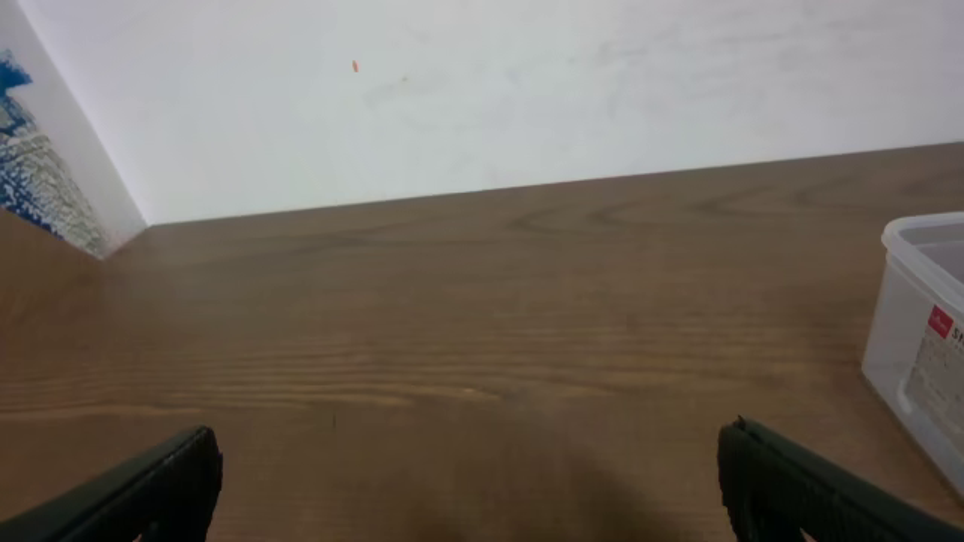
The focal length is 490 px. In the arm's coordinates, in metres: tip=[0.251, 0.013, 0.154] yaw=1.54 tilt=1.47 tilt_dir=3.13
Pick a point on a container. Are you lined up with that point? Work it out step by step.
Container: pixel (921, 325)
Going straight down, the gripper lands: below the image
Offset right in the image ≈ 0.201 m
Offset up in the image ≈ 0.124 m
Image right, in the arm's axes = (cos(yaw), sin(yaw)) = (cos(1.54), sin(1.54)) = (0.031, 1.000)
Image up, in the arm's axes = (-sin(yaw), cos(yaw)) = (-1.000, 0.031)
Move = offset right × image right + offset up × image up = 0.201 × (0.031, 1.000) + 0.124 × (-1.000, 0.031) = (-0.118, 0.205) m
Target = tip + move = (0.251, 0.013) + (-0.118, 0.205) = (0.133, 0.218) m
Distance to move = √((-0.118)² + 0.205²) = 0.237 m
Lined up (within 0.02 m)? 0.237 ≥ 0.02, so no
